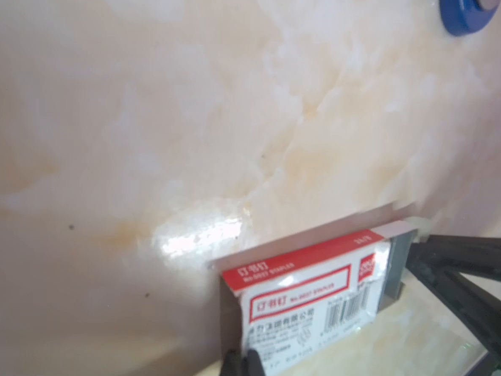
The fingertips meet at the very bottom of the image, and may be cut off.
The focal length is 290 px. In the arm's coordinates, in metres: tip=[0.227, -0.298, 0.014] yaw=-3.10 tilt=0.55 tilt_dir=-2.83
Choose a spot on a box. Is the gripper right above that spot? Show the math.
Box: pixel (299, 298)
Where the gripper would land: (224, 347)
Gap right in the image ≈ 0.023 m
Gap up in the image ≈ 0.018 m
Image right, in the arm's axes = (cos(yaw), sin(yaw)) = (cos(-3.10), sin(-3.10)) = (-0.999, -0.042)
Image up, in the arm's axes = (-sin(yaw), cos(yaw)) = (0.042, -0.999)
Move = gap right × image right + gap up × image up = 0.023 × (-0.999, -0.042) + 0.018 × (0.042, -0.999) = (-0.022, -0.019) m
New position = tip + move = (0.227, -0.298) + (-0.022, -0.019) = (0.205, -0.317) m
Length of the move = √((-0.022)² + (-0.019)²) = 0.029 m
Lined up (within 0.02 m)? 0.029 ≥ 0.02, so no
